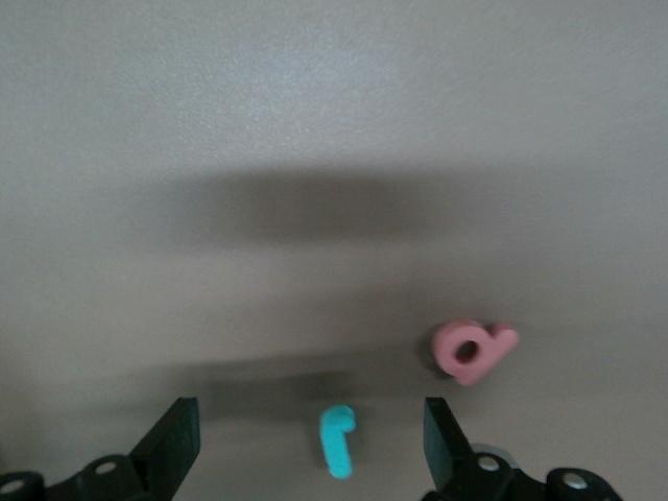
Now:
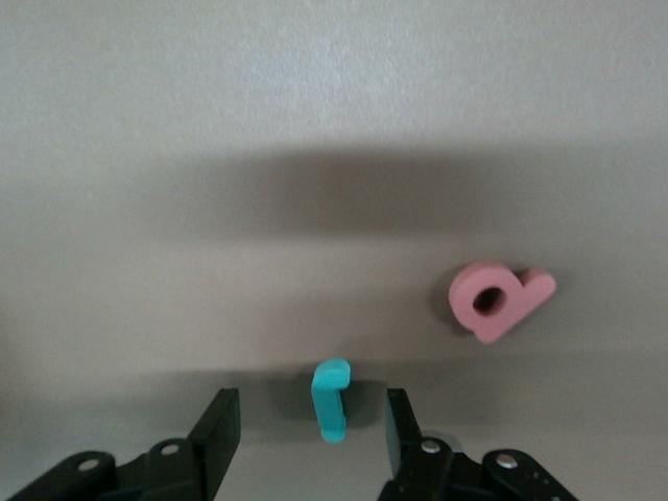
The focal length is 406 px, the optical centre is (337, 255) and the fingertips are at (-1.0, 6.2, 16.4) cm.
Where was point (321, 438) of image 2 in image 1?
[329, 473]
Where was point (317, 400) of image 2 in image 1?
[325, 438]
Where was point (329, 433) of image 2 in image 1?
[337, 470]
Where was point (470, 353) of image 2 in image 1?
[453, 394]
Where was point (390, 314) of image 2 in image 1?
[385, 364]
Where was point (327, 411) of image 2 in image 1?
[334, 450]
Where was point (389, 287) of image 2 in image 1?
[384, 342]
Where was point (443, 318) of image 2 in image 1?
[428, 365]
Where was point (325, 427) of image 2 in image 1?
[332, 464]
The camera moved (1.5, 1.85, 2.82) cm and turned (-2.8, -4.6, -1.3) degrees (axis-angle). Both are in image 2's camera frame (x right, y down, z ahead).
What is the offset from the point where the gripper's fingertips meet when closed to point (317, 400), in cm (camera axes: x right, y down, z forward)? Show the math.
Same point in image 1: (325, 438)
Lens distortion: small
Corrected for the turn = (325, 438) rotated by (2.8, 4.6, 1.3) degrees = (354, 415)
Disparity in x = 354 − 317 = 37 px
Pixels from centre = 354 − 337 = 17 px
Depth = (focal length × move right − pixels from centre × move ahead) / disparity = (406 × 1.5 − 17 × 2.82) / 37 = (609 − 47.94) / 37 = 561.06 / 37 = 15.2 cm
Right of the camera = (x − centre x) × depth / focal length = (317 − 337) × 15.2 / 406 = -0.7 cm
Down from the camera = (y − centre y) × depth / focal length = (400 − 255) × 15.2 / 406 = 5.4 cm
Offset = (right, down, depth) − fingertips = (-0.7, 5.4, 15.2) − (-1.0, 6.2, 16.4) = (0.3, -0.8, -1.2) cm
Between the fingers? yes
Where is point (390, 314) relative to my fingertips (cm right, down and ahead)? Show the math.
Same point in image 1: (385, 364)
Lens distortion: small
Corrected for the turn = (385, 364) rotated by (2.8, 4.6, 1.3) degrees = (415, 346)
Disparity in y = 346 − 314 = 32 px
Pixels from centre = 346 − 255 = 91 px
Depth = (focal length × move down − pixels from centre × move ahead) / disparity = (406 × 1.85 − 91 × 2.82) / 32 = (751.1 − 256.62) / 32 = 494.48 / 32 = 15.5 cm
Right of the camera = (x − centre x) × depth / focal length = (390 − 337) × 15.5 / 406 = 2.0 cm
Down from the camera = (y − centre y) × depth / focal length = (314 − 255) × 15.5 / 406 = 2.3 cm
Offset = (right, down, depth) − fingertips = (2.0, 2.3, 15.5) − (-1.0, 6.2, 16.4) = (3.0, -3.9, -0.9) cm
Between the fingers? no
